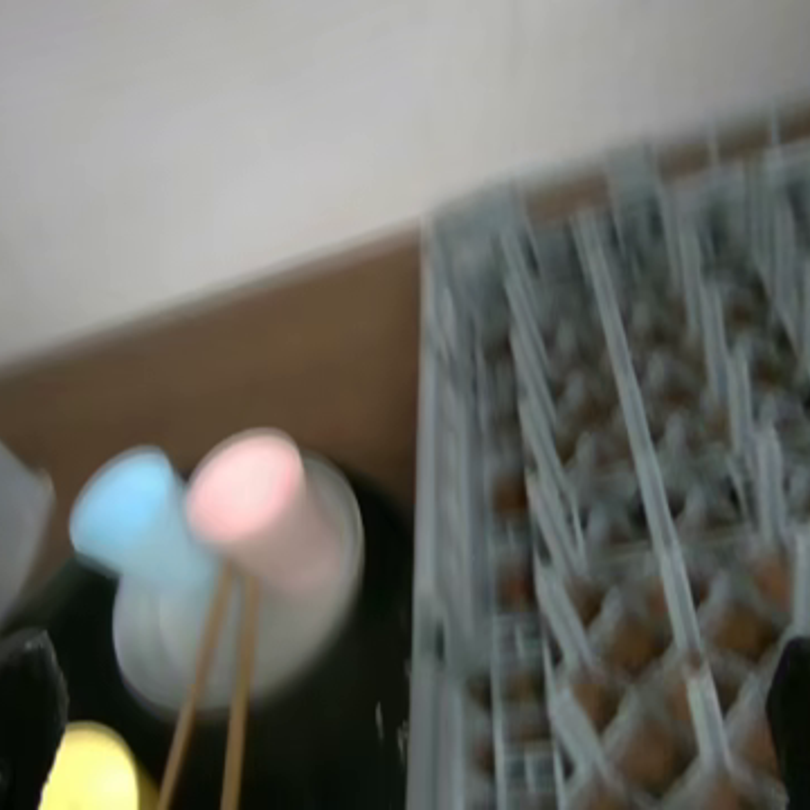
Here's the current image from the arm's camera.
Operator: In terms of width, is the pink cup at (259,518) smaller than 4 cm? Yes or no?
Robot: No.
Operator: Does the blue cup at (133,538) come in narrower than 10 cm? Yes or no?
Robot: Yes.
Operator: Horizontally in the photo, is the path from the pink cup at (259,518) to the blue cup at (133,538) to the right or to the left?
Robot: left
